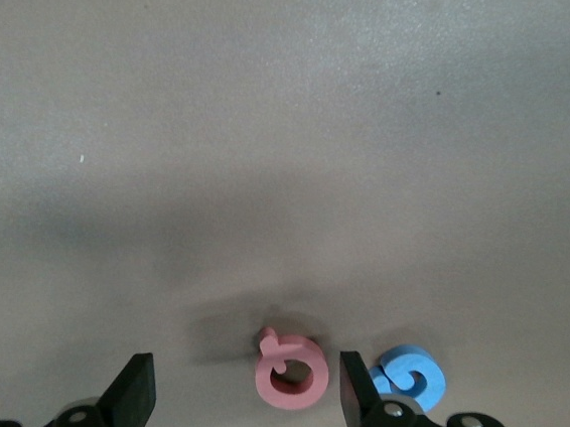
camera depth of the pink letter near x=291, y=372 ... 6.8 inches
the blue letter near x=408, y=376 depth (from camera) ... 6.6 inches
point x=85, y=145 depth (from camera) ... 5.9 inches
